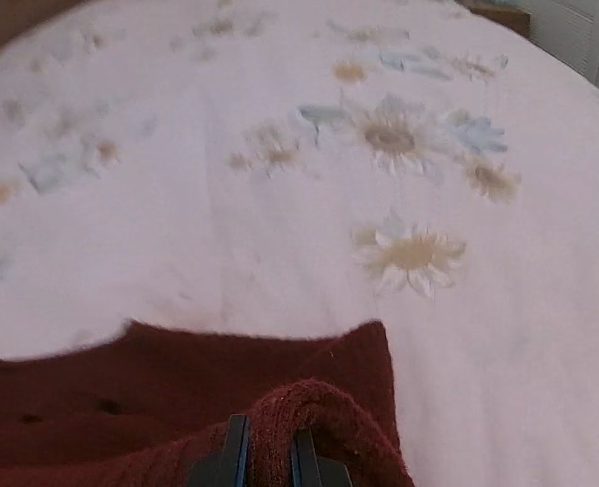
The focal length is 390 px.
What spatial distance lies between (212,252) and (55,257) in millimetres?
184

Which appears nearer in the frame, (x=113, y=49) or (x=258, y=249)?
(x=258, y=249)

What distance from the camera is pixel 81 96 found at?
693mm

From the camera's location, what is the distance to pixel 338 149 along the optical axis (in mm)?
385

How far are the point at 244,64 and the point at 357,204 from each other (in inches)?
16.28

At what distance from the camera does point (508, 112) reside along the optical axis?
42.0cm

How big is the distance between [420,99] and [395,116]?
0.059m

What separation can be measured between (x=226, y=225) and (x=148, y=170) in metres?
0.155

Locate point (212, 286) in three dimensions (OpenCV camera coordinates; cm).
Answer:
(-6.5, 3.1, 28.7)

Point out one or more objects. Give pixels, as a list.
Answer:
- hem (28,480)

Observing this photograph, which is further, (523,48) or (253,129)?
(523,48)

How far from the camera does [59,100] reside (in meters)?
0.714

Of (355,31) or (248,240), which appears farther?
(355,31)

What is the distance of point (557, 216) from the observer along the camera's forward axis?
29.3 cm

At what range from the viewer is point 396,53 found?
0.572m

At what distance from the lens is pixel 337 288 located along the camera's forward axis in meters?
0.269

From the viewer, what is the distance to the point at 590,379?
195mm

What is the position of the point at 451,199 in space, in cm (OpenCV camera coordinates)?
(13.0, -4.2, 31.7)
